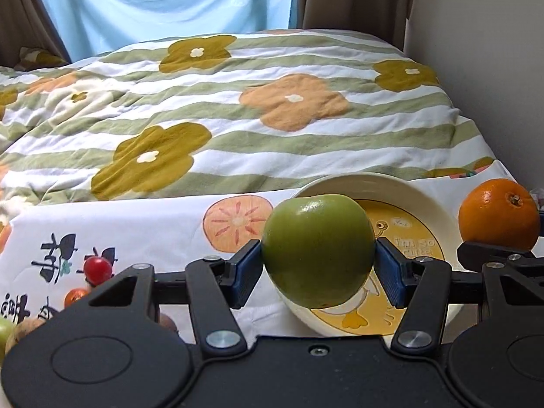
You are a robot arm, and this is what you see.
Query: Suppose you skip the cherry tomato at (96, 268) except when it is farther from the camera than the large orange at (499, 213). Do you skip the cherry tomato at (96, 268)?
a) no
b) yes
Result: a)
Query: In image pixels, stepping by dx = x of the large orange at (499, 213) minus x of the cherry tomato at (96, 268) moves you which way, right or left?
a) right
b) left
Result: a)
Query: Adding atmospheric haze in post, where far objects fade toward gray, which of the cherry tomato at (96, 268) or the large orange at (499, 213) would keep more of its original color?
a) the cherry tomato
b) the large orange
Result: b)
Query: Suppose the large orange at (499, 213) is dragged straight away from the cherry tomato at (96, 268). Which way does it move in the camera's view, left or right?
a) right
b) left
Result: a)
